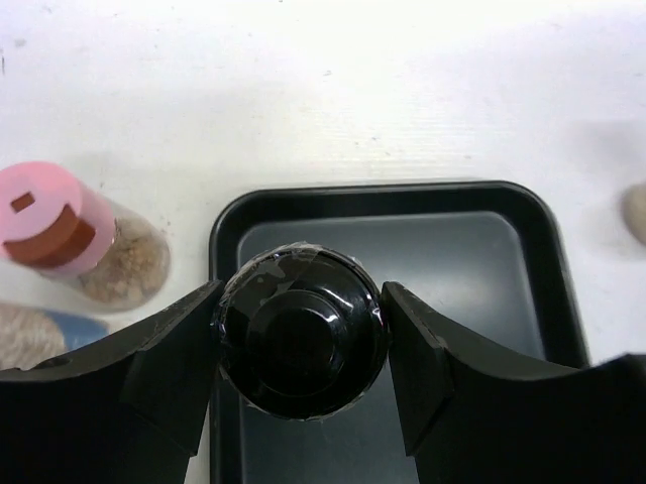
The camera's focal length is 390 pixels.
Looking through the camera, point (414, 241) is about 28.8 centimeters away.
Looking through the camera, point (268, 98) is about 31.1 centimeters away.
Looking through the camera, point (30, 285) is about 26.1 centimeters away.
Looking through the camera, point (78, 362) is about 7.5 centimeters away.
